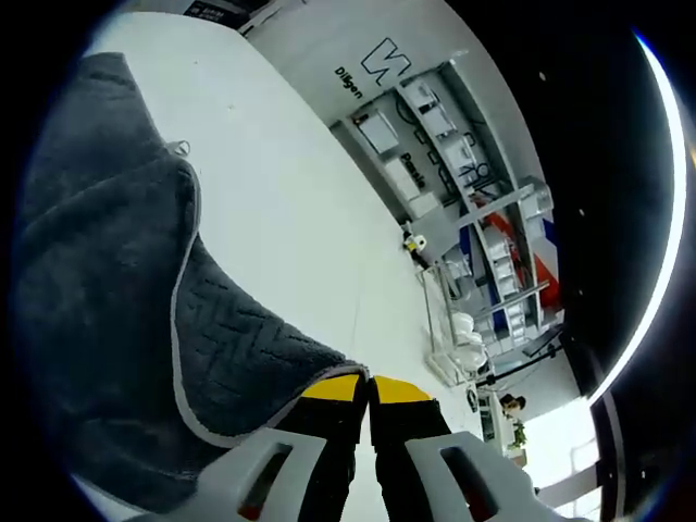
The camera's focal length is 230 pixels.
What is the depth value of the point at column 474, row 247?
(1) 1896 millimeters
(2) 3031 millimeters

(2) 3031 millimeters

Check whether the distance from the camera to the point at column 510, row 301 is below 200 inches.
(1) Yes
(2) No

(1) Yes

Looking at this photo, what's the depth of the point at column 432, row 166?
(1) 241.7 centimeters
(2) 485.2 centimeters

(1) 241.7 centimeters

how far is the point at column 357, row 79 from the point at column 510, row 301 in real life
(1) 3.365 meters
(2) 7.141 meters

(1) 3.365 meters

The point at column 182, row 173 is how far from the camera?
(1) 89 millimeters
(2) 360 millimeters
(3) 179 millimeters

(3) 179 millimeters

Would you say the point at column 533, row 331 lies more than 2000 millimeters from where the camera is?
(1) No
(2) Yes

(2) Yes

